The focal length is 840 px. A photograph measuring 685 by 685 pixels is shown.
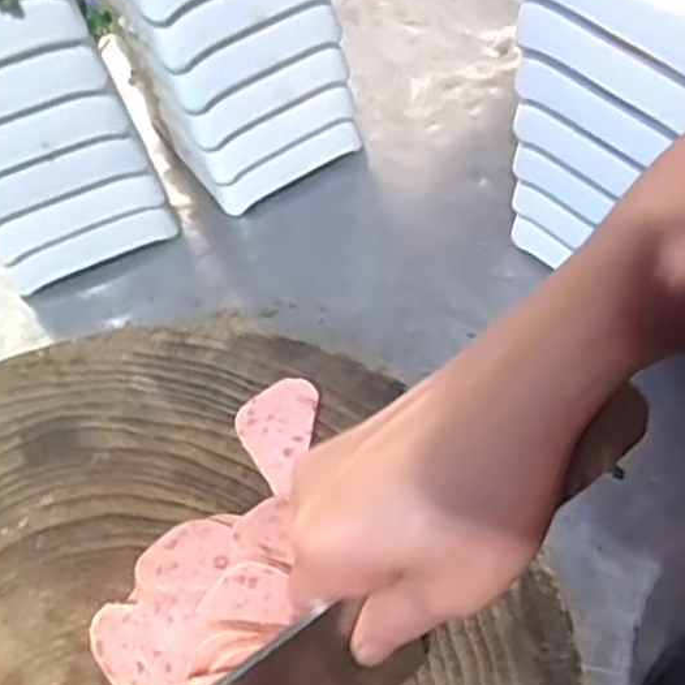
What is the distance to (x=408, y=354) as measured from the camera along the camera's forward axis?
1.957ft

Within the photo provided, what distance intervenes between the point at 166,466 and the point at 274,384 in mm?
69

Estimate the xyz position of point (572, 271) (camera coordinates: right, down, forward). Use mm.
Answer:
(75, -23, 267)

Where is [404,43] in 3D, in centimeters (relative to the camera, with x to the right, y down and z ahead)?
(5.7, -26.5, 75.5)

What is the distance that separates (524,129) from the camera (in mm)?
534

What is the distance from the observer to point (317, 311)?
2.023 feet

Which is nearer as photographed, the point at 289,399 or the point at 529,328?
the point at 529,328

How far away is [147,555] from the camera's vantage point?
0.383 m

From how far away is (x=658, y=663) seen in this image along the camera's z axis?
45.1 cm

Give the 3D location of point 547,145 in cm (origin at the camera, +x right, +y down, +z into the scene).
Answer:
(13.1, -12.5, 52.6)

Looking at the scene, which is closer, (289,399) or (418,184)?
(289,399)

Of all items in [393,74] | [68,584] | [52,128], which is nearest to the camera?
[68,584]

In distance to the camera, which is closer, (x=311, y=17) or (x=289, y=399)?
(x=289, y=399)

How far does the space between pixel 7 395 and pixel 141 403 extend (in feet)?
0.240

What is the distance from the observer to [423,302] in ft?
2.014

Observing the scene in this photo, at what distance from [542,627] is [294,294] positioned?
0.327 metres

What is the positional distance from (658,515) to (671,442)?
5.1cm

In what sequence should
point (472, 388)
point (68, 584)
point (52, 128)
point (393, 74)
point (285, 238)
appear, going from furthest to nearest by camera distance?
point (393, 74) → point (285, 238) → point (52, 128) → point (68, 584) → point (472, 388)

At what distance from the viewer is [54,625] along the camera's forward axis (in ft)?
1.324

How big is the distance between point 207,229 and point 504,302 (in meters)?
0.244

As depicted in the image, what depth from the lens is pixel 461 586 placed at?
0.241 m

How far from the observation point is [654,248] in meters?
0.258

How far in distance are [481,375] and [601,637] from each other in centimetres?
29.5
